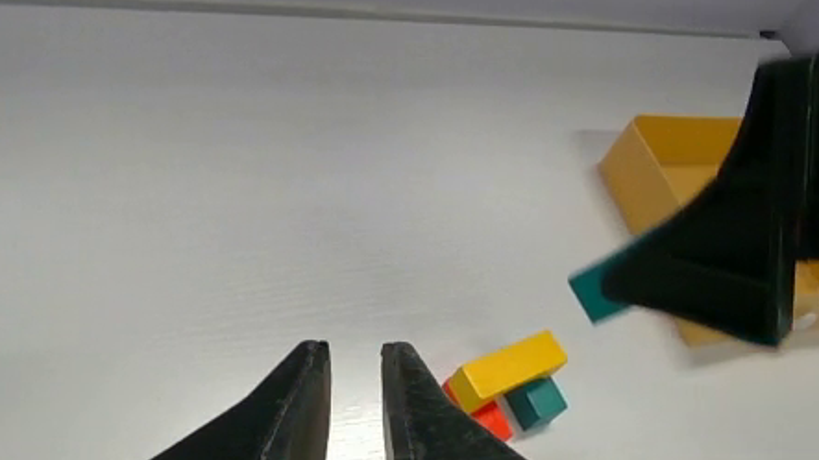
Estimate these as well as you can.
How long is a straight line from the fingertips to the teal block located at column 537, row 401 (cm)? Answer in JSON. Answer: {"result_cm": 34}
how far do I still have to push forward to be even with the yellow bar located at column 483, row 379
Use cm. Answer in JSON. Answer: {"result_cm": 15}
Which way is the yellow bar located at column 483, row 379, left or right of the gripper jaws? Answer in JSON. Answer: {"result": "right"}
